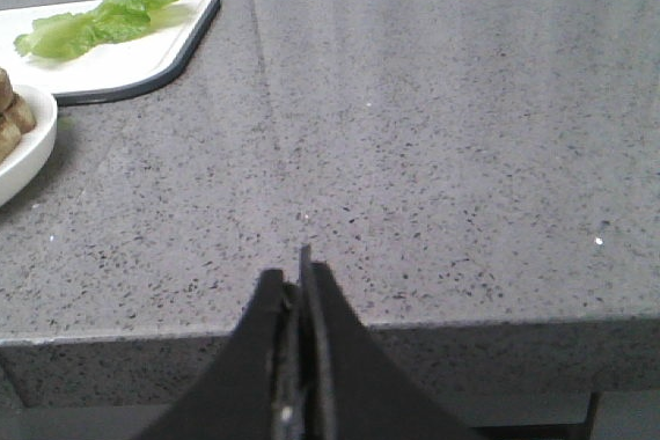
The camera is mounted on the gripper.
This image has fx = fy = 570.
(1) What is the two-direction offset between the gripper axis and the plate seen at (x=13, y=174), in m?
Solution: left: 0.136; down: 0.036
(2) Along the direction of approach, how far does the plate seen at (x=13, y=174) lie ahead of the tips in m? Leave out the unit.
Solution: 0.159
